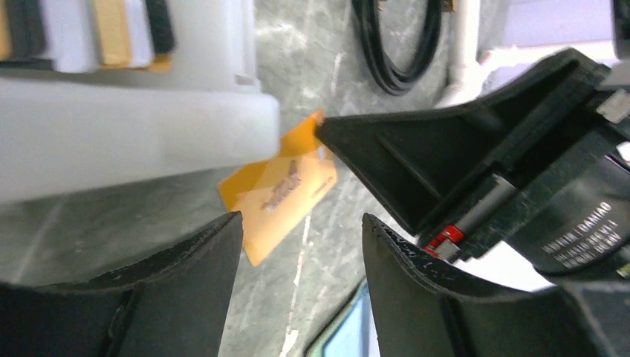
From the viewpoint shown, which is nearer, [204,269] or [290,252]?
[204,269]

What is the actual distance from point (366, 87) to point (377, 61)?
22 mm

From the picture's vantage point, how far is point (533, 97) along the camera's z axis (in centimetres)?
13.1

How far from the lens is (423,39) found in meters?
0.30

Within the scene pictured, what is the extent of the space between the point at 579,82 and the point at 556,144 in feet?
0.08

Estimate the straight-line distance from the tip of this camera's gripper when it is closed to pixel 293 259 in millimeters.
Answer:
57

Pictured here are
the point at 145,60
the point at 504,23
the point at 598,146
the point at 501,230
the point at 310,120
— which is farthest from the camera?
the point at 504,23

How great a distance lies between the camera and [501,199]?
0.13 meters

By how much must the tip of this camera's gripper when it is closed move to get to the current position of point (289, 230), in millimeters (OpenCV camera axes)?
(-8, 12, 40)

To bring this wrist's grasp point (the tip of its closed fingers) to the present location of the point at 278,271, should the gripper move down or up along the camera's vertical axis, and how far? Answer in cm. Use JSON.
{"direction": "down", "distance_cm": 3.6}

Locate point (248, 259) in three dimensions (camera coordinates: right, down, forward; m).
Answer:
(-0.034, 0.041, 0.166)

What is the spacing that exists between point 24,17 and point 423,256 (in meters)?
0.11

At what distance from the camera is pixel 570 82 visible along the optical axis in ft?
0.39

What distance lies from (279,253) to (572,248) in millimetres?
138

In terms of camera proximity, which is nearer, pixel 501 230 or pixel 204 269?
pixel 204 269

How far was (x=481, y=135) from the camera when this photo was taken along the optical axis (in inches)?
5.68

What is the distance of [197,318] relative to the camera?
0.09 meters

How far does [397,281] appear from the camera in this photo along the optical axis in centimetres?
8.6

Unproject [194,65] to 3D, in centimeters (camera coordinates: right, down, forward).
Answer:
(-3.2, -3.1, 8.6)

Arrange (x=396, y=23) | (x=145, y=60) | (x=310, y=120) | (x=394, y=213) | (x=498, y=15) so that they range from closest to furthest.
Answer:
(x=145, y=60) → (x=394, y=213) → (x=310, y=120) → (x=396, y=23) → (x=498, y=15)

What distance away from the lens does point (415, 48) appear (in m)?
0.30

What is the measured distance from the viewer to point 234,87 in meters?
0.08

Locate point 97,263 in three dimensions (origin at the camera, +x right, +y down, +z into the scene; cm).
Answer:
(-7.3, 2.8, 10.7)

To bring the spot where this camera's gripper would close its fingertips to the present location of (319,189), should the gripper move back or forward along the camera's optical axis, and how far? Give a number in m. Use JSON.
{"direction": "forward", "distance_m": 0.058}

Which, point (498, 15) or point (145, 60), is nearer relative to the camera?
point (145, 60)

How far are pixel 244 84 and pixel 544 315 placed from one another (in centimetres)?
7.8

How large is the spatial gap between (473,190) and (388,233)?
52 mm
